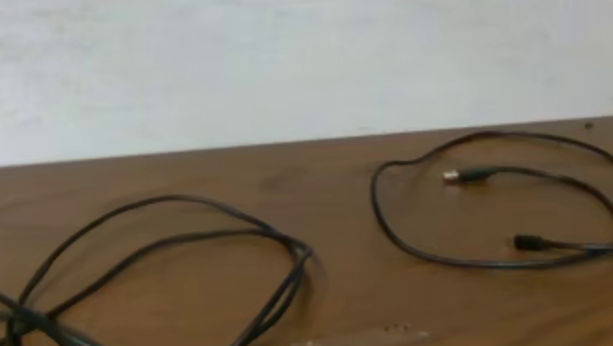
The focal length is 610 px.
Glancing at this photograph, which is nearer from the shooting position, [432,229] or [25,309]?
[25,309]

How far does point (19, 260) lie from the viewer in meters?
0.459

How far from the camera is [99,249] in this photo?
0.467 meters

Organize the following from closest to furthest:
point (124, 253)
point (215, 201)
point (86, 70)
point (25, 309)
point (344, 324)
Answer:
point (344, 324)
point (25, 309)
point (124, 253)
point (215, 201)
point (86, 70)

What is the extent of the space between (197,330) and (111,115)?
30.2 cm

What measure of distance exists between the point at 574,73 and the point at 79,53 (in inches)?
19.25

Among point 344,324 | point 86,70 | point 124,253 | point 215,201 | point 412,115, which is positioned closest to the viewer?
point 344,324

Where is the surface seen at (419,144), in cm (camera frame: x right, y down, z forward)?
(11.4, -2.7, 60.4)

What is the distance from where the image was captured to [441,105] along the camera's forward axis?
0.628 metres

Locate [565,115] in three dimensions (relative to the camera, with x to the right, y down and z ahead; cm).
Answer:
(27.9, -6.2, 64.3)

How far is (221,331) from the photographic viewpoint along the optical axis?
1.214 ft

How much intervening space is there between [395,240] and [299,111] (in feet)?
0.712

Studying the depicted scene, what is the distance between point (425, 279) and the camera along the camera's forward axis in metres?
0.403

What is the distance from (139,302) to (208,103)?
10.04 inches

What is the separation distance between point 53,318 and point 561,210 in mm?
381

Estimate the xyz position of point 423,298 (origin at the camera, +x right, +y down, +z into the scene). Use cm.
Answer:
(7.6, 8.1, 38.4)

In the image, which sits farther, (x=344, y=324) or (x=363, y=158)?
(x=363, y=158)

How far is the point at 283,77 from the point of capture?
0.603m

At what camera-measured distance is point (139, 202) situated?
52.7cm

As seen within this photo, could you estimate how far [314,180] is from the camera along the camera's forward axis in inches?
21.49

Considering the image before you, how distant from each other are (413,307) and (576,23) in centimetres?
38.3

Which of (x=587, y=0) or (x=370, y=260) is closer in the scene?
(x=370, y=260)

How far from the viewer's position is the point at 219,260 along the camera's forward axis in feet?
1.449
